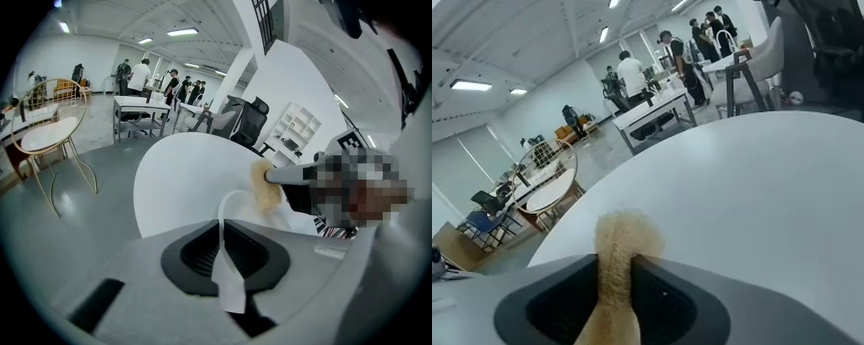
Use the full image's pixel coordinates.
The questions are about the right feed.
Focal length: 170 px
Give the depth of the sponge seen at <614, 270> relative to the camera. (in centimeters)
9.8 centimeters, roughly.
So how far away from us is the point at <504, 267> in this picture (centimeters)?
Roughly 150.9 centimeters.
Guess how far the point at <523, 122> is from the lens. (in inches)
Somewhere near 171.1 inches.
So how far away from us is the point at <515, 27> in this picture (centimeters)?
Somewhere near 168.6 centimeters.
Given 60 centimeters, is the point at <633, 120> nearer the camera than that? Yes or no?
No
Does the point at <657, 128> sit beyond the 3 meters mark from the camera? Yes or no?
No
